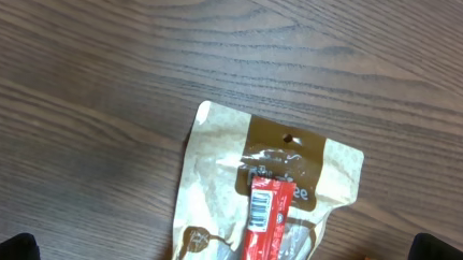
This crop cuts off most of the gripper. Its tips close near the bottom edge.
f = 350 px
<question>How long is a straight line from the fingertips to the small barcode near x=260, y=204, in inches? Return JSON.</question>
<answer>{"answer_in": 6.8}</answer>
